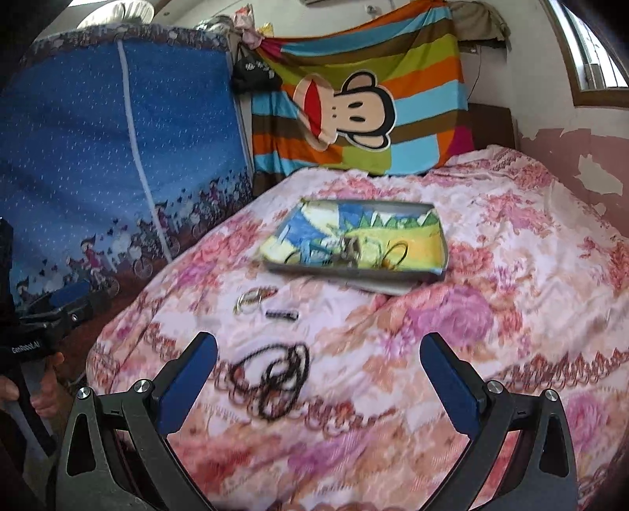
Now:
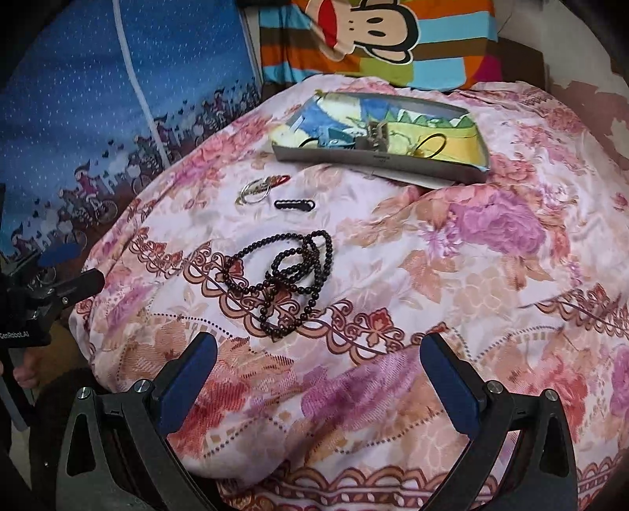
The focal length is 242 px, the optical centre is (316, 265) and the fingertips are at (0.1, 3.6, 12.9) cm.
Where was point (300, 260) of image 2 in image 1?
[286, 367]
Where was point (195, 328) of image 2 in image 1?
[212, 414]
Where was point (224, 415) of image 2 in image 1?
[236, 469]
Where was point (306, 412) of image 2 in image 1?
[291, 467]
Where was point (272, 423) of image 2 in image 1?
[268, 473]
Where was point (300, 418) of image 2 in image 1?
[287, 471]
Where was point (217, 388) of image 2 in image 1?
[231, 454]
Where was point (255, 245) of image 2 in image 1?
[252, 354]
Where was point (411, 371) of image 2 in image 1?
[362, 443]
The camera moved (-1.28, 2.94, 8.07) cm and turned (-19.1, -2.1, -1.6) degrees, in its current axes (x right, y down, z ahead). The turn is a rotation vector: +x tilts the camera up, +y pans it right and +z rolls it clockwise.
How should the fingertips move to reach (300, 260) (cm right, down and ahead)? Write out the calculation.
Same point in image 1: (286, 367)
Lens distortion: too large to triangulate
Estimated depth ≈ 21.1 cm
Right of the camera = (x - centre x) * depth / focal length = (300 - 316) * 21.1 / 242 = -1.4 cm
Down from the camera = (y - centre y) * depth / focal length = (260 - 265) * 21.1 / 242 = -0.4 cm
From the fingertips = (right, down, depth) - fingertips = (-1.4, -0.4, 21.1) - (0.1, 3.6, 12.9) = (-1.5, -4.0, 8.2) cm
Between the fingers? no
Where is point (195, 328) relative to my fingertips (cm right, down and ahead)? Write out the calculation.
Same point in image 1: (212, 414)
Lens distortion: too large to triangulate
Estimated depth ≈ 15.7 cm
Right of the camera ≈ -8.8 cm
Down from the camera ≈ 4.7 cm
From the fingertips = (right, down, depth) - fingertips = (-8.8, 4.7, 15.7) - (0.1, 3.6, 12.9) = (-8.9, 1.1, 2.8) cm
Between the fingers? no
